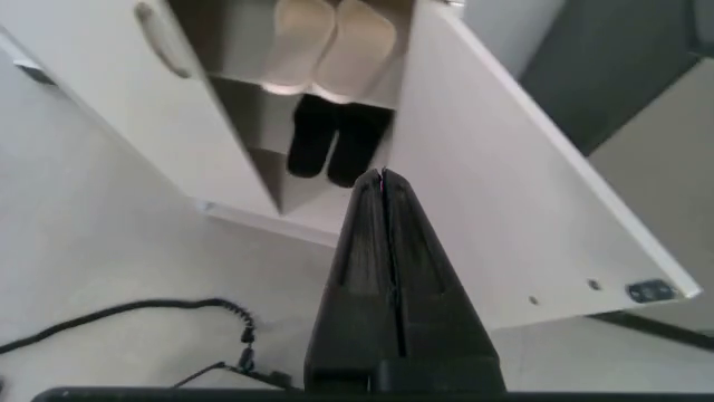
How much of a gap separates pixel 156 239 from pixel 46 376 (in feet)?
1.356

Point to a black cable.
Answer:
(131, 306)

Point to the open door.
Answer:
(503, 191)

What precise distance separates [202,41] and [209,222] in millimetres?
641

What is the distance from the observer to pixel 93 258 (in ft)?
3.370

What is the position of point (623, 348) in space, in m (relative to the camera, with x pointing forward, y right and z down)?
(1.014, 0.759, 0.424)

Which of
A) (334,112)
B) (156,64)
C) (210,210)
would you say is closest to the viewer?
(156,64)

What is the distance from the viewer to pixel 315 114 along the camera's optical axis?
29.98 inches

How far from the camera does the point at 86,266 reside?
1.017 metres

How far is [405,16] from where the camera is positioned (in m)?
0.583

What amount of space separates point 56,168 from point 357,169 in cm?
104.2

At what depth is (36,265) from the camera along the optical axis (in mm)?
1010

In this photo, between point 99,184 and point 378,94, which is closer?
point 378,94

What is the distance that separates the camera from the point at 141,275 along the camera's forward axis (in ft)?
3.327

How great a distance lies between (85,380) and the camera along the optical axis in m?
0.913

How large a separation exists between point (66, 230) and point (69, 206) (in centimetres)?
8.5

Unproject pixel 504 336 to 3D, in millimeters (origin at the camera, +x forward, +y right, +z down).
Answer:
(1007, 419, 384)

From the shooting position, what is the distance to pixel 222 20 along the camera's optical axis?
0.581m

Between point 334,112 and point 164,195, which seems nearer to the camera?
point 334,112
